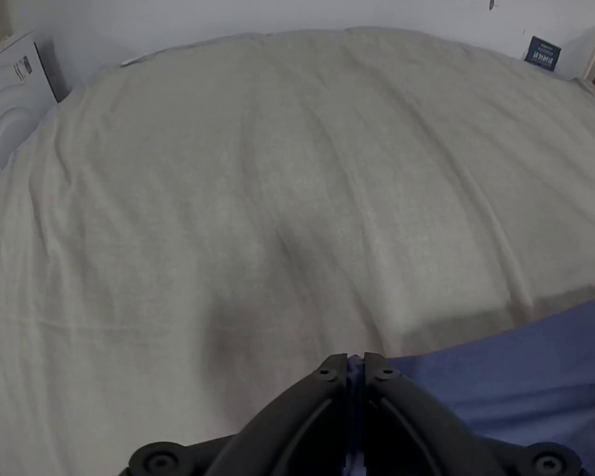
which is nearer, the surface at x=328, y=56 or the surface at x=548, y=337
the surface at x=548, y=337
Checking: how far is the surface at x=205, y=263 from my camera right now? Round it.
20 centimetres
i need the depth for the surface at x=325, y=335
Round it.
16 centimetres
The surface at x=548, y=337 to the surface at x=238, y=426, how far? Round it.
21 centimetres
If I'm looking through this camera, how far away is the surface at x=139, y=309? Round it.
19 centimetres
